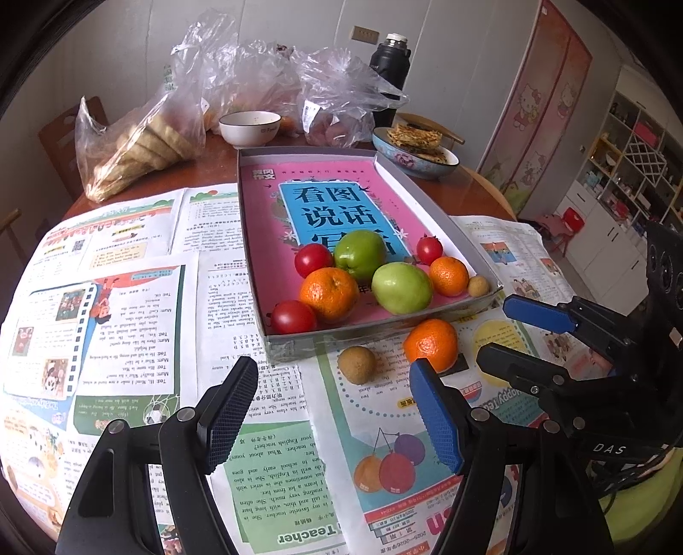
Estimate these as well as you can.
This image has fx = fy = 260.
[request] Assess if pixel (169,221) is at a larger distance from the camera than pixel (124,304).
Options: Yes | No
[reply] Yes
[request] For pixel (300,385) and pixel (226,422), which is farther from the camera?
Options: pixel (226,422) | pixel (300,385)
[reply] pixel (300,385)
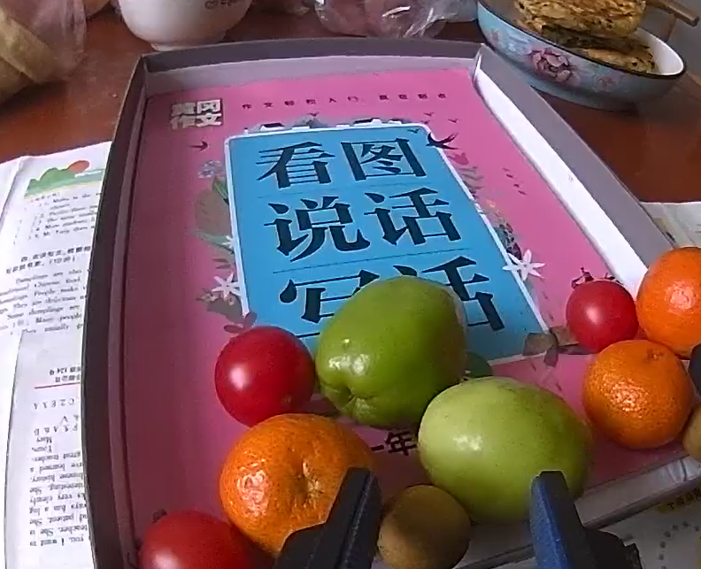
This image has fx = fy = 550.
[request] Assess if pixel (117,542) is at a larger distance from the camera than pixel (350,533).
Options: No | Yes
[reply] Yes
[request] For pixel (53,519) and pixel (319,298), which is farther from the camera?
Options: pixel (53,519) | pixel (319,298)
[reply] pixel (319,298)
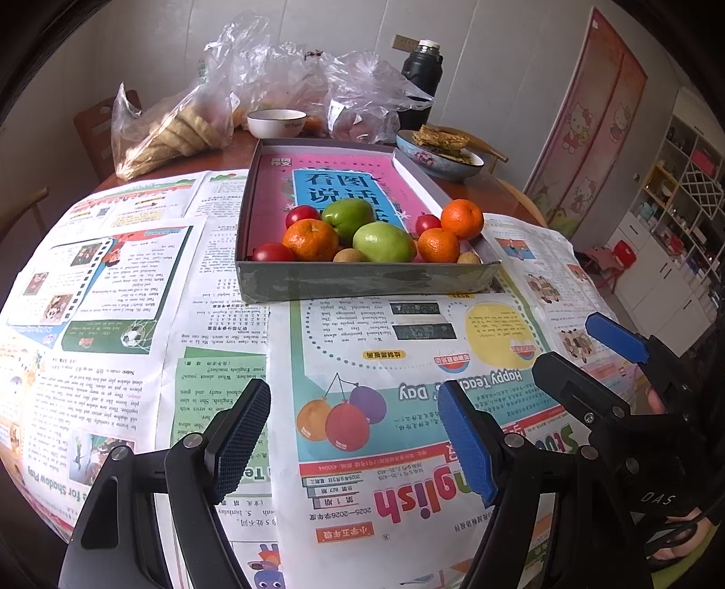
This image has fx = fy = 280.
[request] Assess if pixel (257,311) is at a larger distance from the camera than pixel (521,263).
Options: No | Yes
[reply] No
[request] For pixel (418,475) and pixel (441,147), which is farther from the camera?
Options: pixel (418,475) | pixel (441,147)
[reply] pixel (441,147)
